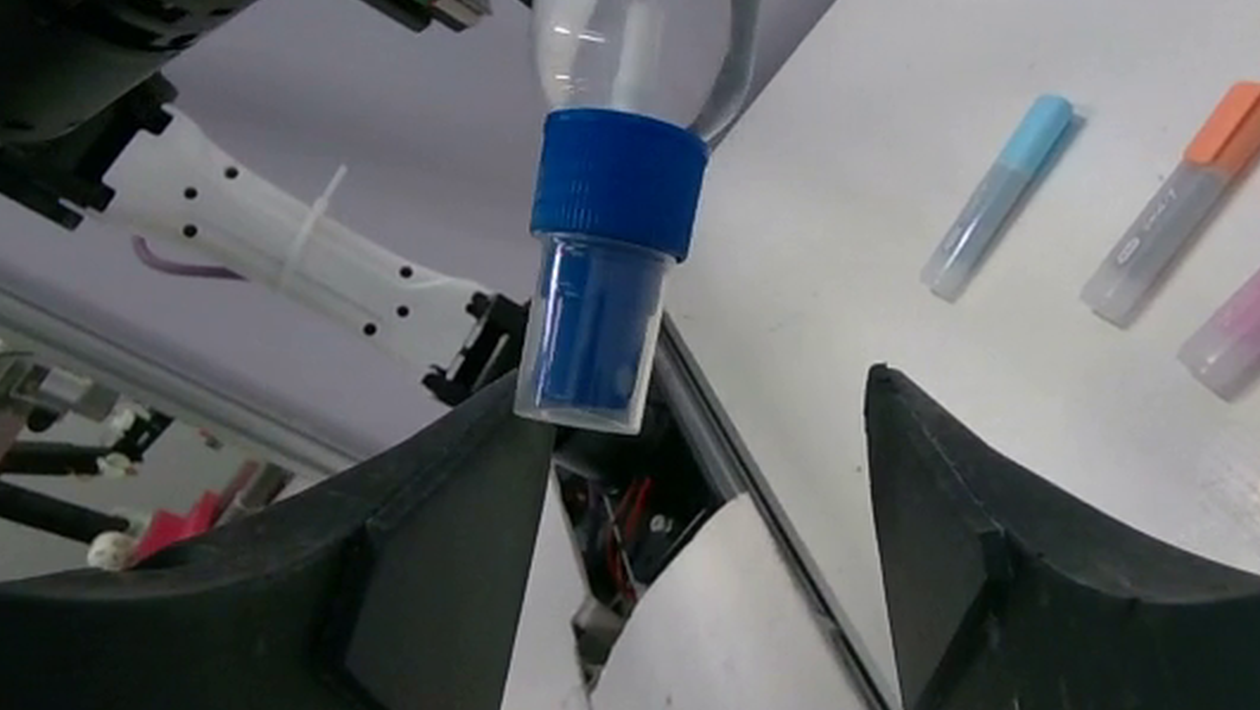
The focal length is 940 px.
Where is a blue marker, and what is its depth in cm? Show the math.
Pixel: (950, 269)
Edge pixels: (934, 293), (1063, 100)
Span in pixels = √((1063 − 934)² + (293 − 100)²) = 232 px
Actual span ≈ 11.8 cm
Depth = focal length × actual span ÷ span in pixels = 940 × 11.8 ÷ 232 = 47.8 cm
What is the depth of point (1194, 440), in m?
0.34
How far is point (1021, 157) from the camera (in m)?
0.47
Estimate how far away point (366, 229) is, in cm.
78.4
